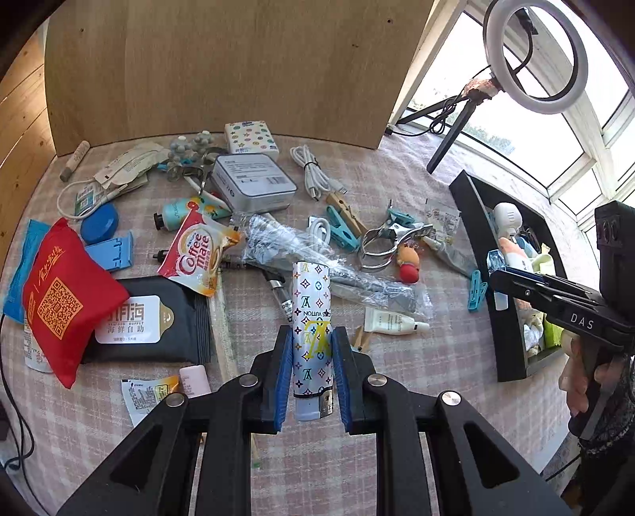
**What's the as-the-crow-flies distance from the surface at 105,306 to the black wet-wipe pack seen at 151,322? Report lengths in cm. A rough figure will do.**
4 centimeters

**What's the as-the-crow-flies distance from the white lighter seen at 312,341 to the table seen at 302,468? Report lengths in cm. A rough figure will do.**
13 centimeters

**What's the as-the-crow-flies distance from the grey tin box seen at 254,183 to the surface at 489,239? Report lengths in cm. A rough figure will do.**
31 centimeters

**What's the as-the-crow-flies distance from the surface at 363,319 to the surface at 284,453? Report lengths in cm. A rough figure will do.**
14 centimeters

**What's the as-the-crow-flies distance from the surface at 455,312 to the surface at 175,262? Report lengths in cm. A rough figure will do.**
29 centimeters

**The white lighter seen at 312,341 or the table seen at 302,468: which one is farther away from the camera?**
The table

